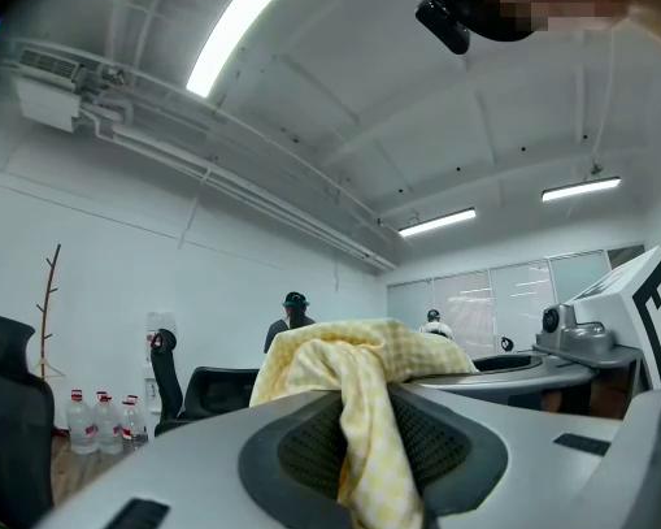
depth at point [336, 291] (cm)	356.1
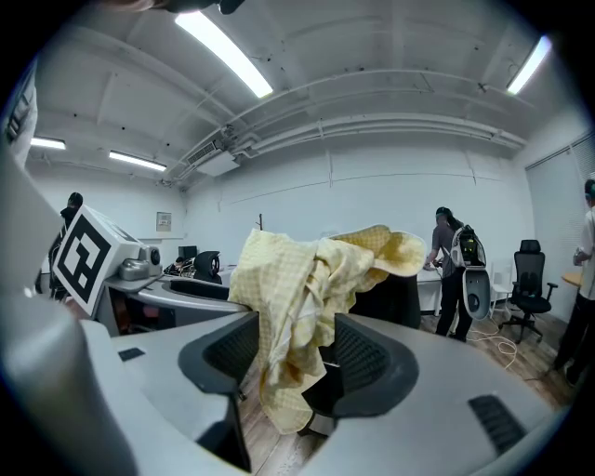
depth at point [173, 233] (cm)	322.6
